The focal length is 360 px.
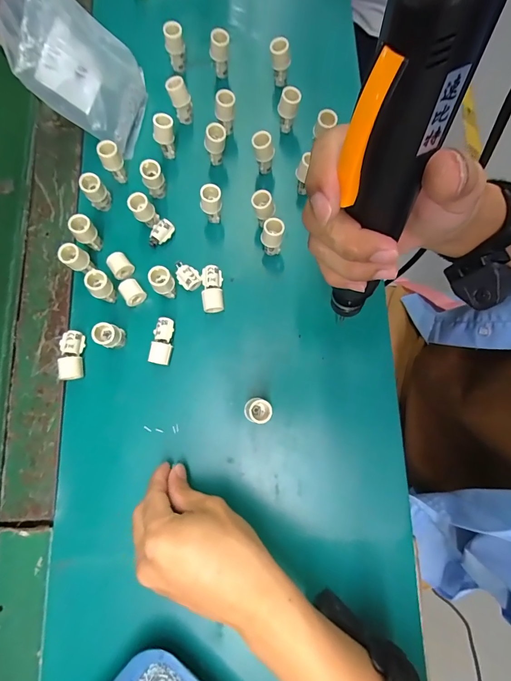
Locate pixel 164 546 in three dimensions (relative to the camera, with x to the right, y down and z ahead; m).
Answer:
(-0.057, 0.130, 0.225)

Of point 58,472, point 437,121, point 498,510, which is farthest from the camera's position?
point 58,472

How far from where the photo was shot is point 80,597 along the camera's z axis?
295 millimetres

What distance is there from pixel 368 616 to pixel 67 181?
491 millimetres

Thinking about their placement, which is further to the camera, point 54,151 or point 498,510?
point 54,151

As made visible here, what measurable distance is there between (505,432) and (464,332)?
0.11 meters

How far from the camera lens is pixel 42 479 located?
313 millimetres

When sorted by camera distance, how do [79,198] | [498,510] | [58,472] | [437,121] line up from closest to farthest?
[437,121] → [498,510] → [58,472] → [79,198]

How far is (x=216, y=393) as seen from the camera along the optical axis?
0.33 meters

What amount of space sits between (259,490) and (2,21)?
44.2cm

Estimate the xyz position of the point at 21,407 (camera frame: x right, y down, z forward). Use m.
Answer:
(-0.217, 0.062, 0.330)

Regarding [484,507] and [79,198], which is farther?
[79,198]

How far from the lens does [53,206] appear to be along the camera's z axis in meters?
0.37

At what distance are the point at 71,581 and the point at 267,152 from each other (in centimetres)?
41.9

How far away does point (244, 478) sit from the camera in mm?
315

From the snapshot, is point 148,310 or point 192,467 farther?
point 148,310

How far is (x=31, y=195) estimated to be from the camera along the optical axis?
1.241 feet

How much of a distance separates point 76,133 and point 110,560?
417 mm

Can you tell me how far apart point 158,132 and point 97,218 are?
0.344 ft

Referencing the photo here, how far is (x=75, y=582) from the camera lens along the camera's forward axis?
29.7cm

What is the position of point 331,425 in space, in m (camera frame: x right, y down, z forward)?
(0.069, 0.077, 0.323)

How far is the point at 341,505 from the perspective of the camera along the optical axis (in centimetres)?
30.9

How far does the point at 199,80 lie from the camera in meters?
0.41
